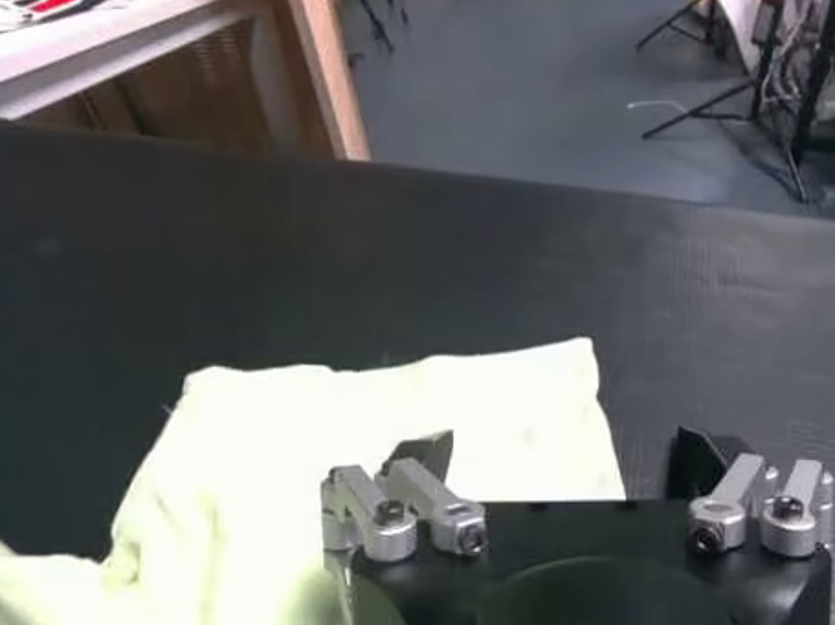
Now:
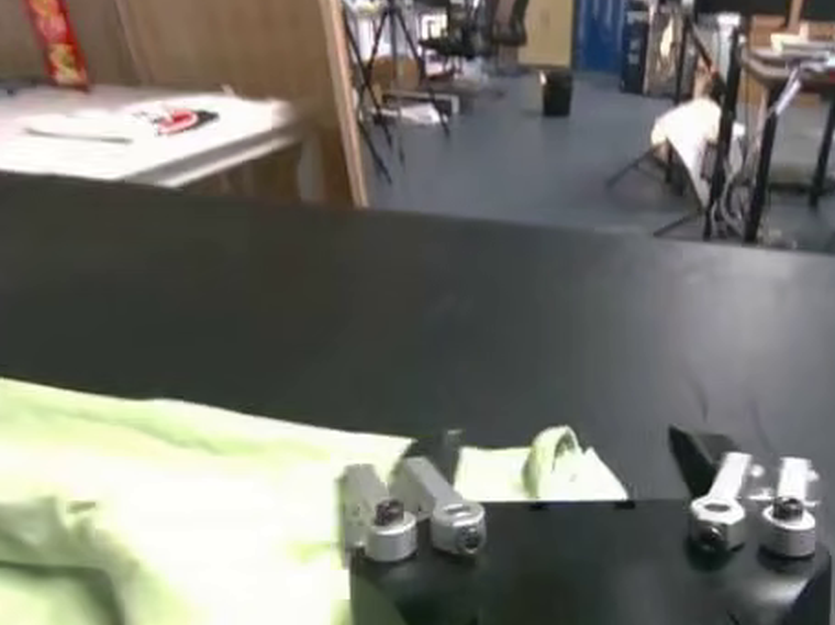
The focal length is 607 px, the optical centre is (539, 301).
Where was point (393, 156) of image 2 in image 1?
[395, 18]
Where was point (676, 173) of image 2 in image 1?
[718, 31]
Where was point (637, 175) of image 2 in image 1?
[673, 34]
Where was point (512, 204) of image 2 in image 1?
[530, 74]
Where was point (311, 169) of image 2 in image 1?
[268, 55]
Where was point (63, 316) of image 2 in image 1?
out of view
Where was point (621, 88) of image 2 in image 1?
out of view
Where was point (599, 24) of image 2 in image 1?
out of view
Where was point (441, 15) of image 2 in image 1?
out of view
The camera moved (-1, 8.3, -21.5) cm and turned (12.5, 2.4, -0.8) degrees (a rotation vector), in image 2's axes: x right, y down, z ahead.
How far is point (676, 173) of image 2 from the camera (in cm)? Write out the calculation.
Same point in image 1: (718, 31)
Lens distortion: small
Corrected for the turn = (718, 31) rotated by (-12.5, -2.4, 0.8) degrees = (682, 182)
Disparity in y = 182 - 173 = 9 px, too small to triangulate
Estimated depth: about 335.5 cm
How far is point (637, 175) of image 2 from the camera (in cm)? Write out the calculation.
Same point in image 1: (673, 34)
Lens distortion: small
Corrected for the turn = (673, 34) rotated by (-12.5, -2.4, 0.8) degrees = (641, 183)
Disparity in y = 183 - 175 = 8 px, too small to triangulate
Estimated depth: about 357.2 cm
